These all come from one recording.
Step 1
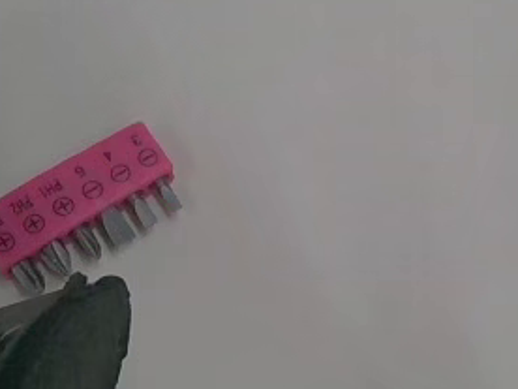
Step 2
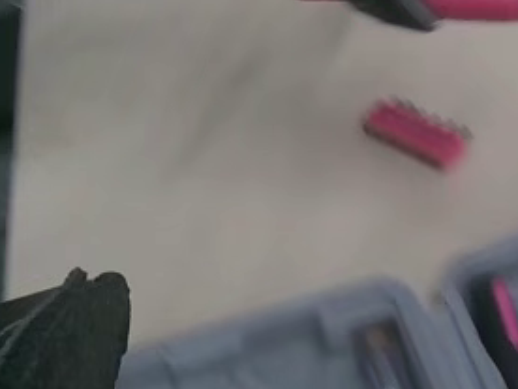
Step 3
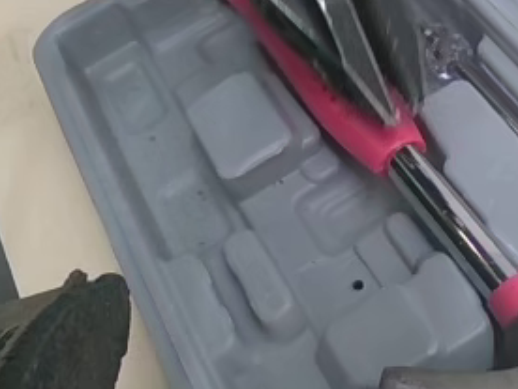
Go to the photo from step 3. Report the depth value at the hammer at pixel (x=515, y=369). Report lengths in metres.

0.138 meters from the camera.

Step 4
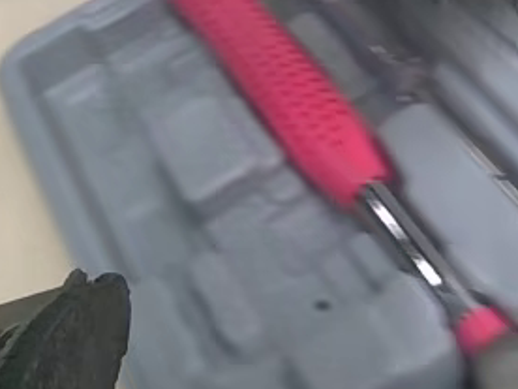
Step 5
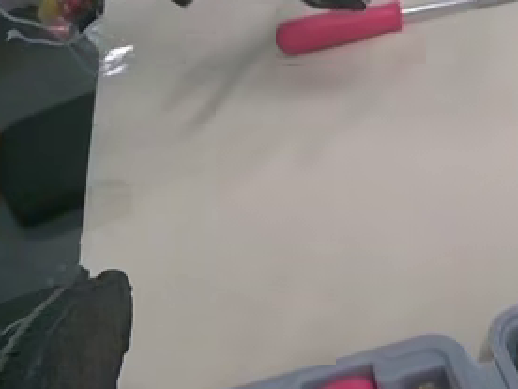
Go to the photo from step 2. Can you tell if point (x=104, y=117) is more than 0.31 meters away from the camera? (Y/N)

Y.

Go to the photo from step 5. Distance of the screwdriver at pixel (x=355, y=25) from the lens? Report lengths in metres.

About 0.489 meters.

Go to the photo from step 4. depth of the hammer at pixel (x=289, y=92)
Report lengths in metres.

Maybe 0.203 meters.

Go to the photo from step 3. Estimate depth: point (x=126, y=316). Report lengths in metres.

It's roughly 0.105 meters from the lens.

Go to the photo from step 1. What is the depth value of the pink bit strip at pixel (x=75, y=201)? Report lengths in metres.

Around 0.169 meters.

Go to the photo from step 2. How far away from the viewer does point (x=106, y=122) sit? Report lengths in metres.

0.384 meters or so.

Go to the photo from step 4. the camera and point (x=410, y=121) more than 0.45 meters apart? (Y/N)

N.

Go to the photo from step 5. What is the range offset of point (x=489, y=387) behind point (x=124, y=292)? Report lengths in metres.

Approximately 0.139 meters.

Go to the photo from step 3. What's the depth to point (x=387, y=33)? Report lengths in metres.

The camera is 0.163 meters from point (x=387, y=33).

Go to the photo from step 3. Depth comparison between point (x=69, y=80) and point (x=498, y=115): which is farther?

The farther one is point (x=69, y=80).

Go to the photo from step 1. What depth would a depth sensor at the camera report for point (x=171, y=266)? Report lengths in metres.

Point (x=171, y=266) sits about 0.173 meters away.

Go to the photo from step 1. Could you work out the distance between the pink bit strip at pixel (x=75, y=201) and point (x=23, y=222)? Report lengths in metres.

About 0.012 meters.

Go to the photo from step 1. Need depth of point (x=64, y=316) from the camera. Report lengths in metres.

Approximately 0.080 meters.

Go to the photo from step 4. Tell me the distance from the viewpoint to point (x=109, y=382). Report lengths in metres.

Around 0.095 meters.

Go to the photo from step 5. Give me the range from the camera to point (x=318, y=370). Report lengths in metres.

Roughly 0.266 meters from the viewpoint.

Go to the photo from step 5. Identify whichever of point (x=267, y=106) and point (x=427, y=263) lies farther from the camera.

Farther: point (x=267, y=106)

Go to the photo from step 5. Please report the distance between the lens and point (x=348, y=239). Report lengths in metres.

It's roughly 0.347 meters from the lens.

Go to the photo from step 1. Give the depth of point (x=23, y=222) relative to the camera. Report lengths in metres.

That's 0.167 meters.

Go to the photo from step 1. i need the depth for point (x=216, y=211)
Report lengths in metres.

The camera is 0.179 meters from point (x=216, y=211).

